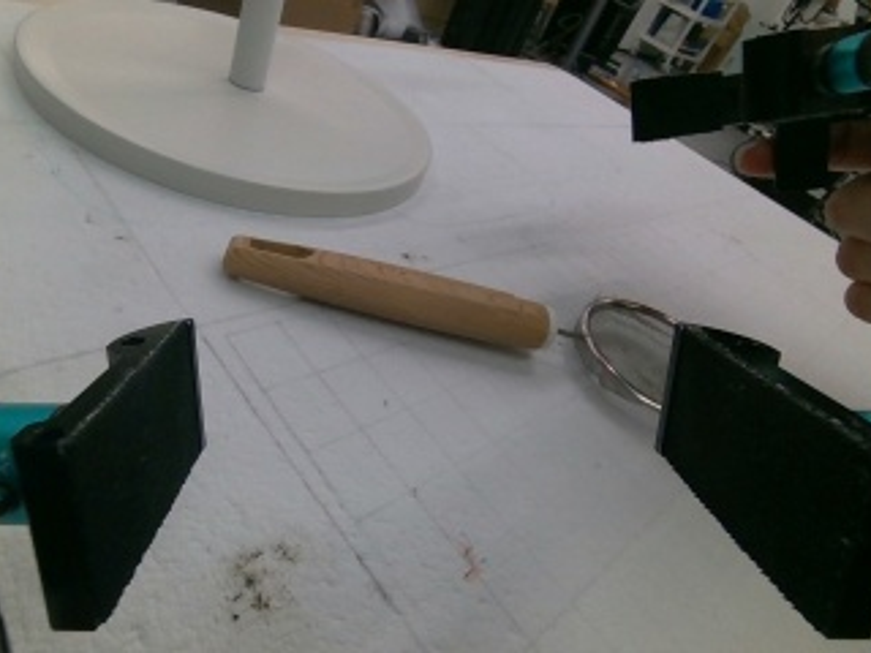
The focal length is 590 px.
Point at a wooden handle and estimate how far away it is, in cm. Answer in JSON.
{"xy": [434, 303], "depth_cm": 21.3}
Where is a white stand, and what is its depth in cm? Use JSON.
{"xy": [311, 148], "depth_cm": 28.1}
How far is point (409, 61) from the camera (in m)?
0.486
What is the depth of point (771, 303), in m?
0.366
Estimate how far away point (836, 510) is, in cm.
6.6
